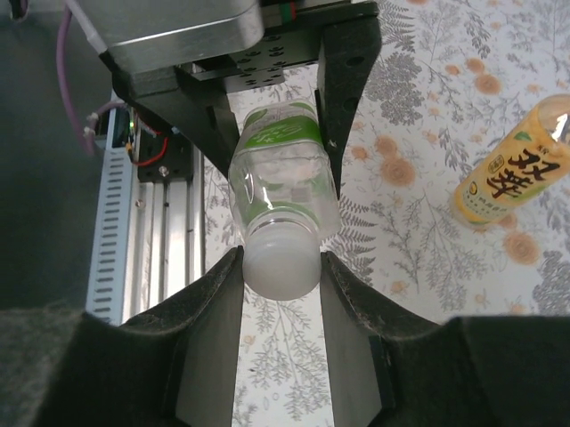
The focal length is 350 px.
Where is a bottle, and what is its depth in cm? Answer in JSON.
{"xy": [283, 204], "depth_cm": 16.0}
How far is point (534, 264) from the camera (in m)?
0.412
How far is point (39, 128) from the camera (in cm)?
49.0
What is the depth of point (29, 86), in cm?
52.2
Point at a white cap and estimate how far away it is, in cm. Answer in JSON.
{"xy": [281, 255], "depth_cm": 13.6}
